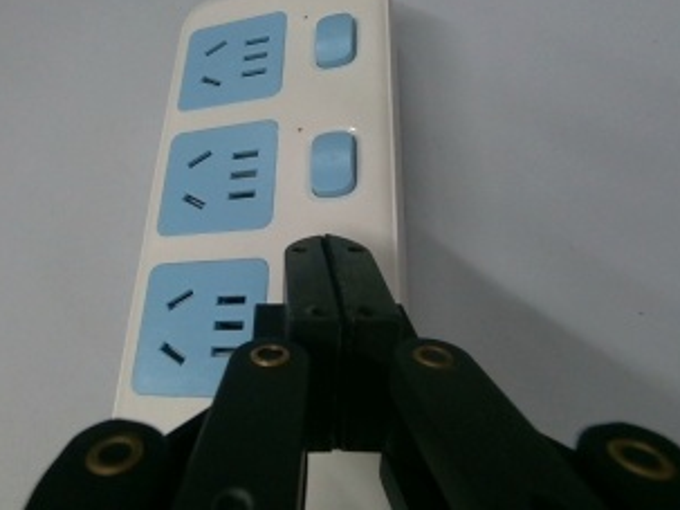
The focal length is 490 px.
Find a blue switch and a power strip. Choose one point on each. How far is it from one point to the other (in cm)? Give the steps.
Blue switch: at (333, 162), depth: about 12.6 cm
Power strip: at (225, 178), depth: about 13.6 cm
Gap across the image: about 2.9 cm
Depth gap = 13.6 - 12.6 = 1.0 cm
Distance = sqrt(gap across the image^2 + depth gap^2) = sqrt(2.9^2 + 1.0^2) = 3.1 cm
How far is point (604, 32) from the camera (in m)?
0.148
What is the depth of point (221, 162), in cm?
13.9
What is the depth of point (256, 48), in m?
0.152
